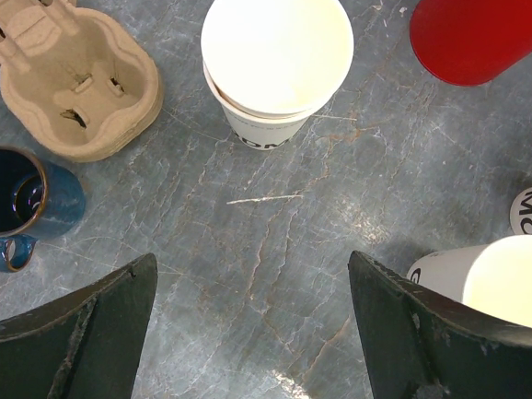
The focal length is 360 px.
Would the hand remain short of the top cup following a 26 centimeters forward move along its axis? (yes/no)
no
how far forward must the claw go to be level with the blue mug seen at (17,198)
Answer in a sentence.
To be level with the blue mug seen at (17,198), the gripper must still advance 12.1 centimeters.
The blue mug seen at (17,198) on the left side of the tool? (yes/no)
yes
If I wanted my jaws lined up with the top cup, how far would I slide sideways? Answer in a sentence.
Seen from the wrist camera, the top cup is offset from the fingertips by 1.6 centimeters to the right.
